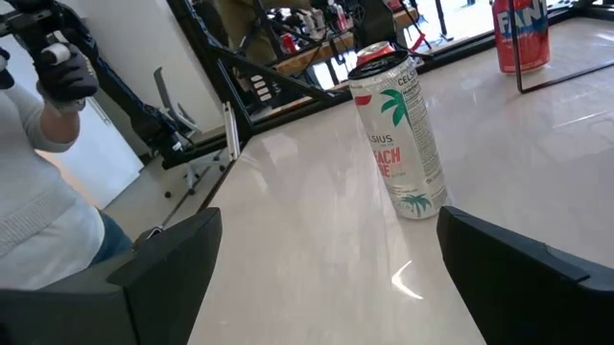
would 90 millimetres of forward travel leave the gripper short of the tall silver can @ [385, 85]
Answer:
Yep
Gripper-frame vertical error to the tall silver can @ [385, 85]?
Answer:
Move 3.3 centimetres up.
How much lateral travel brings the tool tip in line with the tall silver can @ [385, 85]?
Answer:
5.3 centimetres right, approximately.
